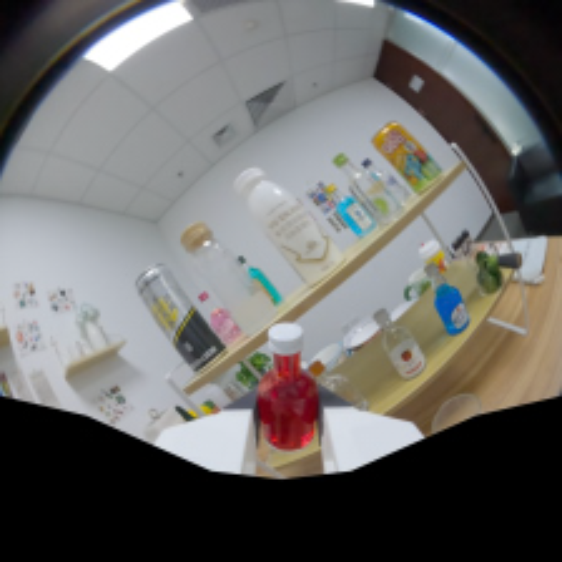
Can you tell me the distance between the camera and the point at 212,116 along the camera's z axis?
4.618 ft

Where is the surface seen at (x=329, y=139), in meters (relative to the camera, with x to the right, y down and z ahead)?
(0.515, -1.518, 1.915)

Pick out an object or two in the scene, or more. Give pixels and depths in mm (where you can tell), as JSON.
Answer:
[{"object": "wooden counter", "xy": [503, 365]}, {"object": "blue-labelled clear bottle", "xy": [450, 304]}, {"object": "long light wooden shelf", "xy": [365, 252], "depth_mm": 191}]

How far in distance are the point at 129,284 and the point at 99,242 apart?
0.428 metres

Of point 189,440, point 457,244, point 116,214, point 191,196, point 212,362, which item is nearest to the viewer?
point 189,440

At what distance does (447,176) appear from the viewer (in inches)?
6.82

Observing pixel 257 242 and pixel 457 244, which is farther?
pixel 257 242

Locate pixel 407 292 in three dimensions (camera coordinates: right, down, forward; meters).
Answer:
(0.421, 0.032, 0.645)

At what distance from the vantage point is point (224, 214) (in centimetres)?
208.4

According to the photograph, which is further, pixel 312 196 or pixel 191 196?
pixel 191 196

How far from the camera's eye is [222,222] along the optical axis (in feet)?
6.858

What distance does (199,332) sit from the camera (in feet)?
0.790

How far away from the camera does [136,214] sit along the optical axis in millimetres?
1806

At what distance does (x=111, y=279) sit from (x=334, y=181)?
206.9cm

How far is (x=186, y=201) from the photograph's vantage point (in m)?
2.125

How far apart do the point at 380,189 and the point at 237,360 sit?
233mm

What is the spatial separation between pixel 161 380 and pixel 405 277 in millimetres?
2177

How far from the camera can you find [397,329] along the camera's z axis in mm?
221
